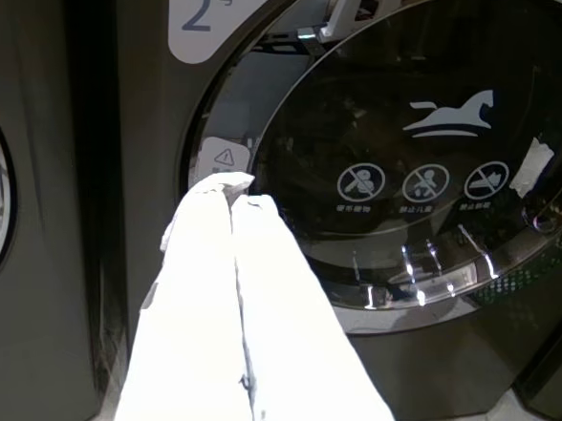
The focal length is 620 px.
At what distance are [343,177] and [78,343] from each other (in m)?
0.462

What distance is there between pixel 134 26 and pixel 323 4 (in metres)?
0.171

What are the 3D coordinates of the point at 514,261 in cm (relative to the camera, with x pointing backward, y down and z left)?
(-89.5, 6.8, -30.0)

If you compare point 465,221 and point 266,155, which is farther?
point 465,221

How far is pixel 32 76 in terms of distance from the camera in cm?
59.3

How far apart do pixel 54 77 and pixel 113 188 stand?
0.608ft

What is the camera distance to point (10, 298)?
784mm

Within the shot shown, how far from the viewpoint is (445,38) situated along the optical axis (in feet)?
2.122

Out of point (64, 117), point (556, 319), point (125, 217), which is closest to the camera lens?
point (64, 117)

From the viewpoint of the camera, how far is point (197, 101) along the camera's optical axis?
632mm

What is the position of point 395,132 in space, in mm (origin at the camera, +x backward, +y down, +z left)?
(-714, -83, -117)

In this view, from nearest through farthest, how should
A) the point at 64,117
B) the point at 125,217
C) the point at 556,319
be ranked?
the point at 64,117 → the point at 125,217 → the point at 556,319

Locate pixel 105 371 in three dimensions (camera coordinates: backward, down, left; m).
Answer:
(-0.996, 0.264, 0.288)

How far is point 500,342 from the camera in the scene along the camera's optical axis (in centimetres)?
103.6

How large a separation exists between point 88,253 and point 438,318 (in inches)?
19.60

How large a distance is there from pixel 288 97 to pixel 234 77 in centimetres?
6.1

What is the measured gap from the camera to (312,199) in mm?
758

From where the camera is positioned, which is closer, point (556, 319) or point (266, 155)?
point (266, 155)

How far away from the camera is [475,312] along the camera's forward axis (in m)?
0.962

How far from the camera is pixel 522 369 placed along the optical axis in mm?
1125

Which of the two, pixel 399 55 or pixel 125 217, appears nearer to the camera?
pixel 399 55

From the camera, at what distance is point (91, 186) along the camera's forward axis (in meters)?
0.752

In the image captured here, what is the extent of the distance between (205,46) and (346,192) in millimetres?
256
